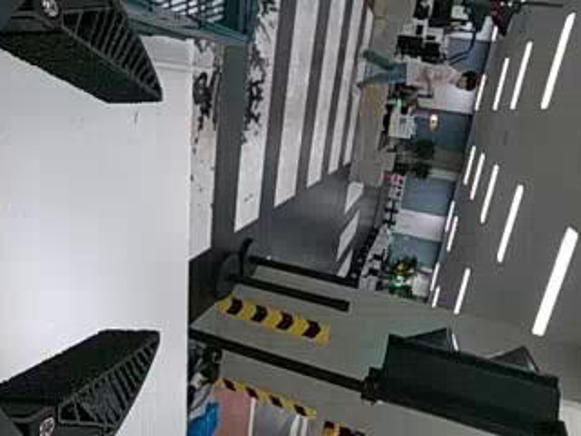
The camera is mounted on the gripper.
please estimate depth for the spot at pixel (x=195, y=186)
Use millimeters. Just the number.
2178
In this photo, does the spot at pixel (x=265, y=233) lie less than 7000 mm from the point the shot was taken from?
yes
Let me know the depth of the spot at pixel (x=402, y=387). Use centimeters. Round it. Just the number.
171
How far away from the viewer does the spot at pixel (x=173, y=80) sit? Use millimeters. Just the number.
625
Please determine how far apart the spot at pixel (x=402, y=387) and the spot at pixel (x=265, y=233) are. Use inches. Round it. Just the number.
77
